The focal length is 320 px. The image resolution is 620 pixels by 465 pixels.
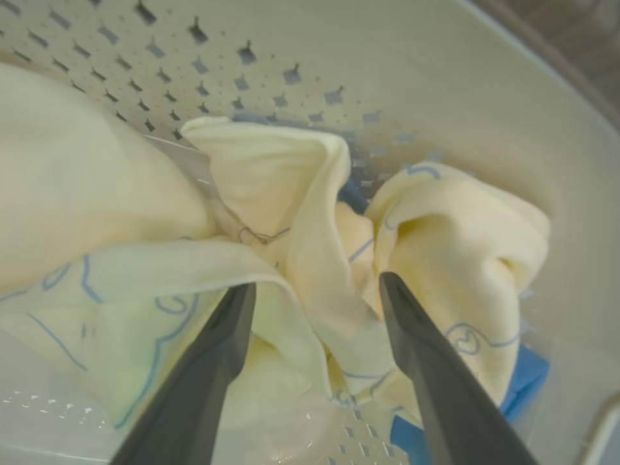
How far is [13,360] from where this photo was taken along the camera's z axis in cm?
14.2

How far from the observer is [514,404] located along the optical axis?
10.7 cm

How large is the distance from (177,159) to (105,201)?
0.038 m

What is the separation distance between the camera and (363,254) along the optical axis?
103mm

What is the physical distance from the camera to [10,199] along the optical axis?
0.347 feet

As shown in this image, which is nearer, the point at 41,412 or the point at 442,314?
the point at 442,314

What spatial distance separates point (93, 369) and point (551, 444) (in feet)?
0.477

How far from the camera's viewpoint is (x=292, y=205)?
4.81 inches

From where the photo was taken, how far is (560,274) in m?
0.096

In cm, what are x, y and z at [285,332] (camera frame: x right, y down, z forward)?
(-0.9, 3.5, 11.2)

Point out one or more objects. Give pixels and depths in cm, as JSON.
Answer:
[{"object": "basket", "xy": [578, 168], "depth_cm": 7.2}, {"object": "clothes", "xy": [281, 193], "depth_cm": 12.1}]

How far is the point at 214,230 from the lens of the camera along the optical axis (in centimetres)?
14.6

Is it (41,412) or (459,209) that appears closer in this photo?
(459,209)

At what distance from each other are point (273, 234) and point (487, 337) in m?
0.084

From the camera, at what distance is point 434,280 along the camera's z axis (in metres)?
0.104

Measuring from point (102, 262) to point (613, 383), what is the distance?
0.473ft

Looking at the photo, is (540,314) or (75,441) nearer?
(540,314)

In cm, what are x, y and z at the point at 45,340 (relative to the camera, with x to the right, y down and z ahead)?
(-8.7, 3.5, 10.3)
